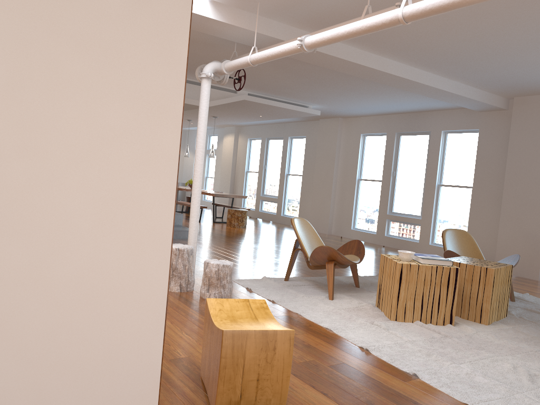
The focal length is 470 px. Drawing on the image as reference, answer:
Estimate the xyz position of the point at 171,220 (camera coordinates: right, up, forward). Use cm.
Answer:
(-29, -5, 140)

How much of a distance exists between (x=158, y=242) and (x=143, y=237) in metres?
0.05

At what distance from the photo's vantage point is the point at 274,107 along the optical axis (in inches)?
355

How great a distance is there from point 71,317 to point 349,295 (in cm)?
389

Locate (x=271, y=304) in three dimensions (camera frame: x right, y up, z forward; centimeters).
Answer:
(1, -92, 426)

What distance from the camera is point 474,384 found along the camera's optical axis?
9.29 feet

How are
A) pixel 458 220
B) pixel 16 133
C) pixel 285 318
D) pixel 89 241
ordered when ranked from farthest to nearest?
1. pixel 458 220
2. pixel 285 318
3. pixel 89 241
4. pixel 16 133

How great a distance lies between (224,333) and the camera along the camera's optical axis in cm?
210

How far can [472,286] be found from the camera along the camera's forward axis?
4297 millimetres

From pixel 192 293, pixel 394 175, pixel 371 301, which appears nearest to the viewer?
pixel 192 293

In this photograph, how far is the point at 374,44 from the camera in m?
5.40

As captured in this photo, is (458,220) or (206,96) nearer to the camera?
(206,96)

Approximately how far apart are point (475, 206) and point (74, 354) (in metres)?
7.88

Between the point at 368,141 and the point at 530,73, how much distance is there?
4.46 meters

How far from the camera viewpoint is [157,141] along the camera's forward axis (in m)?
1.35

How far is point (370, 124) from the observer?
398 inches

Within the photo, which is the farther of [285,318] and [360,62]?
[360,62]

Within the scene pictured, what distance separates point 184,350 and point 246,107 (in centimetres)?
695

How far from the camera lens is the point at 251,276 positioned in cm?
541

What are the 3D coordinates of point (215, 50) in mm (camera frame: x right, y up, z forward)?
(-696, 1941, 5966)

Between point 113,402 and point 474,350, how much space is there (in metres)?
2.92

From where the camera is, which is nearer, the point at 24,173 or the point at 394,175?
the point at 24,173

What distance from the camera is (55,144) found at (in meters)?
1.20
